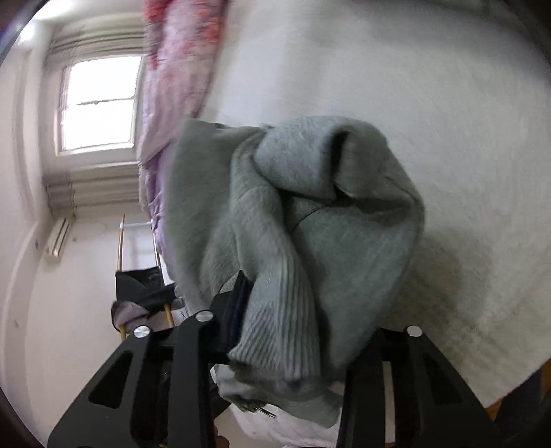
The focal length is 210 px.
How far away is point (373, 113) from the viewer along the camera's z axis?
4.85 inches

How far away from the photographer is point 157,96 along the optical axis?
22.09 inches

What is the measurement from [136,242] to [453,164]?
3146 mm

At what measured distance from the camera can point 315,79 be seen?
0.163 metres

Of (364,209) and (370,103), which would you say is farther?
(370,103)

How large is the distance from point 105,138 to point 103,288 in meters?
2.174

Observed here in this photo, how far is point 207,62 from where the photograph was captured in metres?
0.432

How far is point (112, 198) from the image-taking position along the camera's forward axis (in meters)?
2.568

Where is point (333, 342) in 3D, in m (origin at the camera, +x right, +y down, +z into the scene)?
(0.020, 0.042, 0.065)

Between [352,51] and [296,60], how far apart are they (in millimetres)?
79

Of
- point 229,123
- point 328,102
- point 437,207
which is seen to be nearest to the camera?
point 437,207

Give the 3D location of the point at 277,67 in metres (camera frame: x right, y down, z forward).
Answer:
(0.002, -0.195, 0.209)

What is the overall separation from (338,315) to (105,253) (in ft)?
10.236

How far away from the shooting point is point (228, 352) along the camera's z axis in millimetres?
66

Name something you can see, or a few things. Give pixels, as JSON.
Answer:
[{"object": "sweatshirt", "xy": [310, 224]}]

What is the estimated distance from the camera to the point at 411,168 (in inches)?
4.24

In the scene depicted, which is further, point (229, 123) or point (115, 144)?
point (115, 144)

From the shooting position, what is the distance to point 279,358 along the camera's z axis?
61 millimetres
